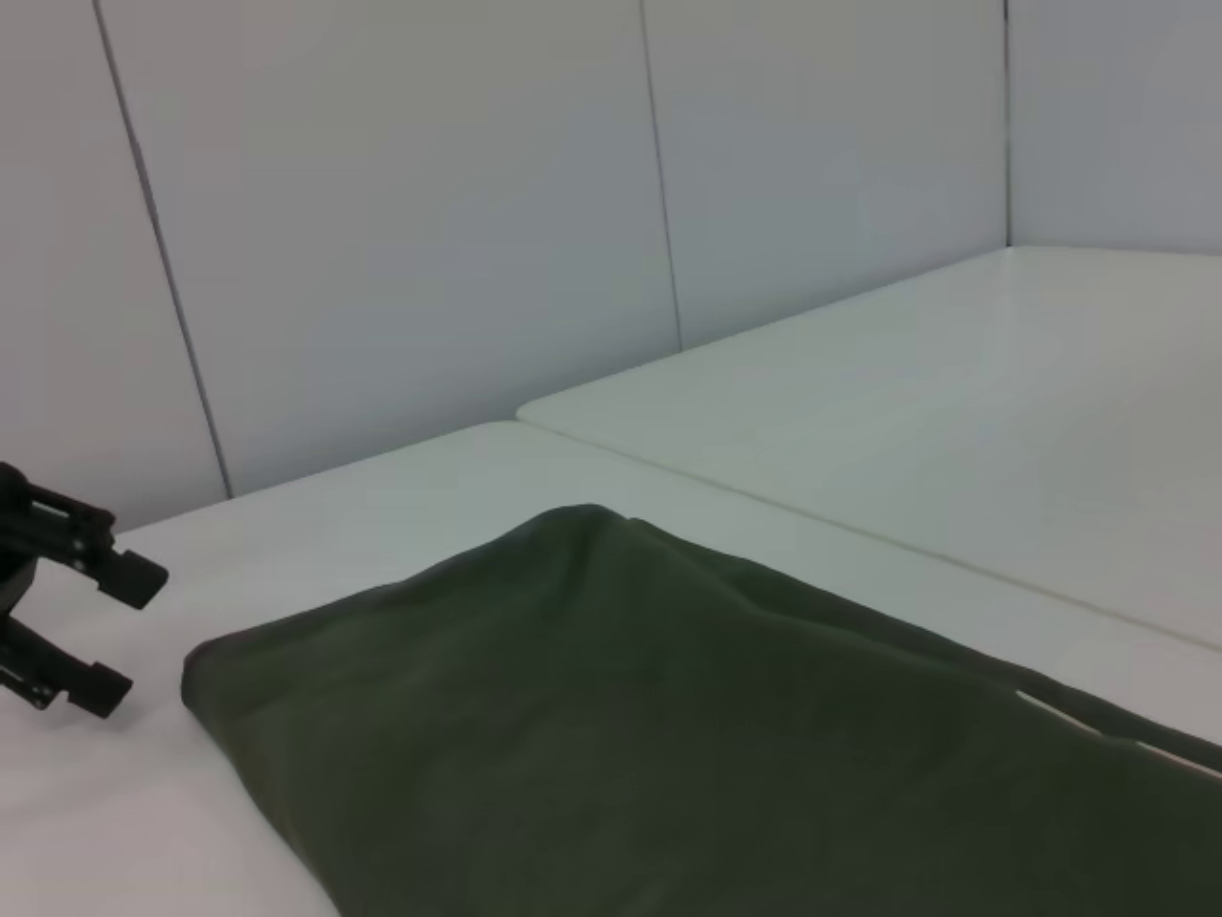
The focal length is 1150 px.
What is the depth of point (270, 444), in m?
0.804
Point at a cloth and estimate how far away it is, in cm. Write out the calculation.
Location: (604, 717)
Edges: (193, 712), (1123, 712)
Apparent span = 1123 − 193 = 930 px
Actual span ≈ 35.7 cm
Depth = focal length × actual span ÷ apparent span = 1150 × 35.7 ÷ 930 = 44.1 cm
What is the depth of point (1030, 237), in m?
1.124
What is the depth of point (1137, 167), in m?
1.013
